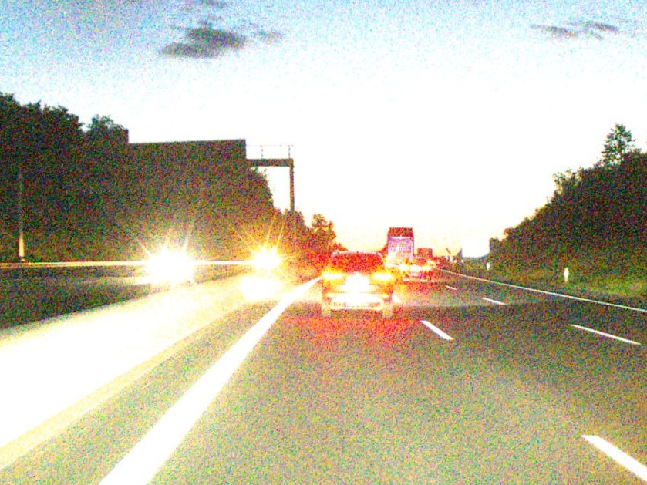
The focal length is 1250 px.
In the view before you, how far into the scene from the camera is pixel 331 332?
25405 mm

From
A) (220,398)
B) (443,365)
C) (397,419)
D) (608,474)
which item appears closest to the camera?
(608,474)

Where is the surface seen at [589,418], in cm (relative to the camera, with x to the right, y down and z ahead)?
(263, 166, 1223)

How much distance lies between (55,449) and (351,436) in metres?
2.50

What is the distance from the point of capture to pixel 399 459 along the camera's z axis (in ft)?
31.2

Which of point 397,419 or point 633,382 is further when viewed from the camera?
point 633,382

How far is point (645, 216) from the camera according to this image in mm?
79429

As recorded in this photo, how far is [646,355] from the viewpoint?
20670mm

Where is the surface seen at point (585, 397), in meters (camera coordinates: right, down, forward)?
(2.94, 1.65, 13.88)

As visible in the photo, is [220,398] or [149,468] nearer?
[149,468]

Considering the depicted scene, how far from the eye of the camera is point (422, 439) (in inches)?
420

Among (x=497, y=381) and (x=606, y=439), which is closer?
(x=606, y=439)

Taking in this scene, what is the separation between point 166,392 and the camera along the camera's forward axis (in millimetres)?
13678

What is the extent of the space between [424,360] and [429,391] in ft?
14.4

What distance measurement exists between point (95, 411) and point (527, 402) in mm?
4647

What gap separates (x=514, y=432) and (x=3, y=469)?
182 inches

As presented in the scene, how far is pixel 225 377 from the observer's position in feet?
51.2

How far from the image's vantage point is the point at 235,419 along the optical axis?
1182 centimetres

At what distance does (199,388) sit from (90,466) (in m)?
5.17

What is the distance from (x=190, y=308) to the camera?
24.2 m

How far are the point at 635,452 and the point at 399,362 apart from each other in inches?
329

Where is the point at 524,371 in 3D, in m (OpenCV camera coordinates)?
(2.79, 1.71, 17.24)

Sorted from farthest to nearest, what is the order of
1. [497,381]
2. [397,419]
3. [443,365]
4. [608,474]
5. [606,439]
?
[443,365]
[497,381]
[397,419]
[606,439]
[608,474]
